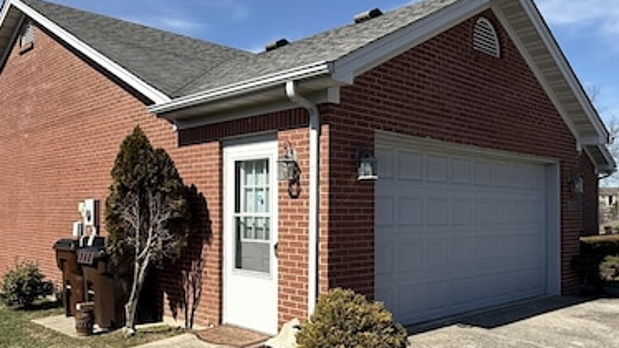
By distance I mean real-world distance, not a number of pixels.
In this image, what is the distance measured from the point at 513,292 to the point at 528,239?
1.09 metres

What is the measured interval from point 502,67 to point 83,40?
760 centimetres

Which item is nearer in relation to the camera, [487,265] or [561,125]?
[487,265]

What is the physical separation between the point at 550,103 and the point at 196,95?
6.86m

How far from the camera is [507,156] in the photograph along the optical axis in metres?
9.60

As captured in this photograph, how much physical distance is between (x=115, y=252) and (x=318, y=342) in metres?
3.70

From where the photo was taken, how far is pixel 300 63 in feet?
21.5

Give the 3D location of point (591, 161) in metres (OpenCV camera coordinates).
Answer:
(8.74, -0.36, 17.53)

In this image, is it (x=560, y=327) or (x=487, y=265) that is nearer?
(x=560, y=327)

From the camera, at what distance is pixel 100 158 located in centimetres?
988

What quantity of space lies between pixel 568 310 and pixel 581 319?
702mm

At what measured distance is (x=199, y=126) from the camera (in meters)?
7.87

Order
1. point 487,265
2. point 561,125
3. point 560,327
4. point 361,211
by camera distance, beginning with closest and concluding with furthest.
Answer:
point 361,211
point 560,327
point 487,265
point 561,125

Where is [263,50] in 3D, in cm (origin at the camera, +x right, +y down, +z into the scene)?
(-94, -249, 1103)

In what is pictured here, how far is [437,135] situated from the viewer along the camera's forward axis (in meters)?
7.92

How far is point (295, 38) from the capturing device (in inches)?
418

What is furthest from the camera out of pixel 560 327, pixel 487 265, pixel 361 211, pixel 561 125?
pixel 561 125

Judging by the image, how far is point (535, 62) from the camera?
33.1 ft

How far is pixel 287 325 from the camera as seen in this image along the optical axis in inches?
246

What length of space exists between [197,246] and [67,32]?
5781mm

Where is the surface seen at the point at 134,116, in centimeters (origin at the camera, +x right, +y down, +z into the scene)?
(-300, -98, 909)

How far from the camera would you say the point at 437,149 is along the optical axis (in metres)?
8.21
